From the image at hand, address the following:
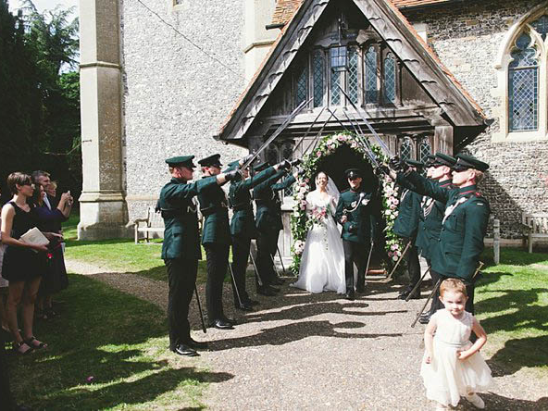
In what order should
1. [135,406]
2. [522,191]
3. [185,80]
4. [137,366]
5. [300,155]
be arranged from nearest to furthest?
[135,406] < [137,366] < [300,155] < [522,191] < [185,80]

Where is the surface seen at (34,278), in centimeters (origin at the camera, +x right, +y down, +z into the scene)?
(-295, 90, 556)

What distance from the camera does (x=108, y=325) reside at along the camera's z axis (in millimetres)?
6450

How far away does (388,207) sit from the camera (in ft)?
27.7

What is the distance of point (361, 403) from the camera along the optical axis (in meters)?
3.91

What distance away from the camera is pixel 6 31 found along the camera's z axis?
17.3 metres

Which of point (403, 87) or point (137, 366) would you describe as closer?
point (137, 366)

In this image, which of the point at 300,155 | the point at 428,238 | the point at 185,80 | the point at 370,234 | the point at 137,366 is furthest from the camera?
the point at 185,80

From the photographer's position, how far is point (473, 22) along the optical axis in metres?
13.7

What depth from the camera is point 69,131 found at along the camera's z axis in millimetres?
30439

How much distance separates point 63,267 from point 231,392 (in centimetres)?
446

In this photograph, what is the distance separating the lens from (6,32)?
1728 centimetres

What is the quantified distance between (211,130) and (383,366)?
1470cm

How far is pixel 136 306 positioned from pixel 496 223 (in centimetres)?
892

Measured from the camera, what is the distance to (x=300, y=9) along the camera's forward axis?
887 centimetres

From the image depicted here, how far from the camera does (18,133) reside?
1604cm

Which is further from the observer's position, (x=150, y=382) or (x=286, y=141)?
(x=286, y=141)

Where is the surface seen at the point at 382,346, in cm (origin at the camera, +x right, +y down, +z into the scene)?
(129, 167, 527)

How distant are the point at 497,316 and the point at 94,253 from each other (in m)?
11.7

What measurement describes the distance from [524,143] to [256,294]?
10.2 m

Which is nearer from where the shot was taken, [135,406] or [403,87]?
[135,406]

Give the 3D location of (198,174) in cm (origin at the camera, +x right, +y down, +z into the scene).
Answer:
(-311, -128, 1853)

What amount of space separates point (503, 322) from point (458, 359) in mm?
3108
